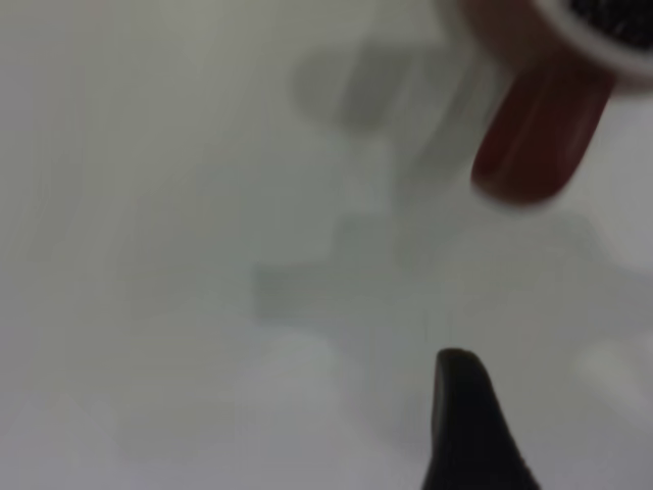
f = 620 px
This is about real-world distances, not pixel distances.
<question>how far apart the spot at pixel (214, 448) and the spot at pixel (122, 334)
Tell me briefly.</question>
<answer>About 2.5 inches, straight-line.</answer>
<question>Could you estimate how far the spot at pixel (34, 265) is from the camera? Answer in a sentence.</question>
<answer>The depth is 10.4 inches.</answer>
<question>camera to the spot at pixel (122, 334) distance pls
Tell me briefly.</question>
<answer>About 10.5 inches from the camera.</answer>
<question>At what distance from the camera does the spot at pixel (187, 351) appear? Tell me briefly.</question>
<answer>Around 10.4 inches.</answer>
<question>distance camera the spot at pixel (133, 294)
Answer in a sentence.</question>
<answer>I'd say 10.3 inches.</answer>
